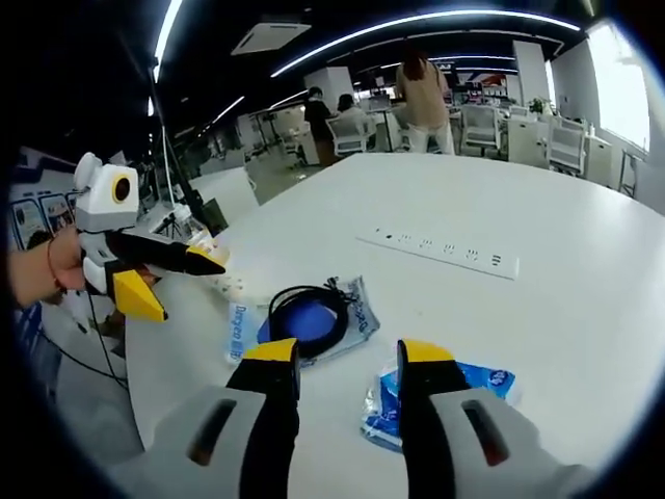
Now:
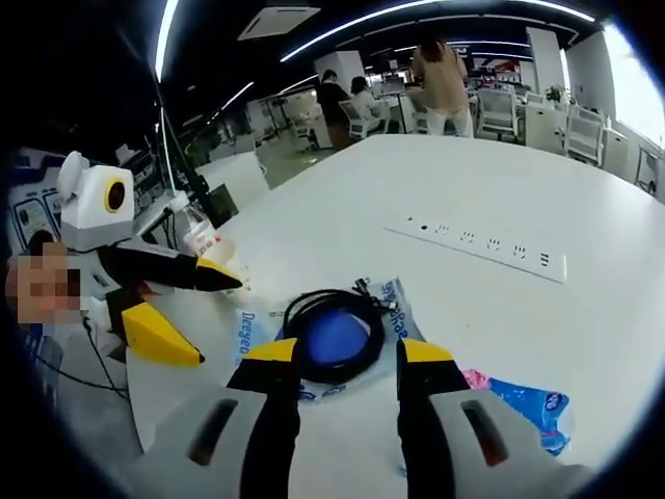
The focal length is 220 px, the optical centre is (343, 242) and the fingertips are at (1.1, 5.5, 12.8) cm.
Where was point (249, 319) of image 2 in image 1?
[241, 311]
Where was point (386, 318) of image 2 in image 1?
[349, 307]
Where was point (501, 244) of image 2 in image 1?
[455, 249]
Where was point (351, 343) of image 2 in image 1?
[322, 326]
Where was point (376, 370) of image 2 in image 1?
[341, 346]
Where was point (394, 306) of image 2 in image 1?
[356, 297]
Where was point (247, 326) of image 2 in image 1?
[239, 317]
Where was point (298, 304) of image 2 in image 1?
[280, 297]
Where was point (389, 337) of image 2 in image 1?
[352, 321]
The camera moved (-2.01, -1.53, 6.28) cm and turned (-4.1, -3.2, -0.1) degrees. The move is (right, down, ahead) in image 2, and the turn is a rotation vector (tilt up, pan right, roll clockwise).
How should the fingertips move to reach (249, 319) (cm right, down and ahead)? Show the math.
Same point in image 1: (241, 311)
Lens distortion: large, but it has little effect on this depth
Corrected for the turn = (241, 311) rotated by (4.1, 3.2, 0.1) degrees = (257, 293)
Shift in y = 293 − 319 = -26 px
Pixels from centre = 293 − 242 = 51 px
Depth = (focal length × move down − pixels from centre × move ahead) ÷ shift = (220 × (-1.53) − 51 × 6.28) ÷ (-26) = (-336.6 − 320.28) ÷ (-26) = -656.88 ÷ (-26) = 25.3 cm
Right of the camera ≈ -12.2 cm
Down from the camera ≈ 10.0 cm
Offset = (right, down, depth) − fingertips = (-12.2, 10.0, 25.3) − (1.1, 5.5, 12.8) = (-13.3, 4.5, 12.5) cm
Between the fingers? no
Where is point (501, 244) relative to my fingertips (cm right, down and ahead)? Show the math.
Same point in image 1: (455, 249)
Lens distortion: too large to triangulate
Depth ≈ 25.4 cm
Right of the camera ≈ 22.4 cm
Down from the camera ≈ 0.3 cm
Offset = (right, down, depth) − fingertips = (22.4, 0.3, 25.4) − (1.1, 5.5, 12.8) = (21.3, -5.2, 12.6) cm
Between the fingers? no
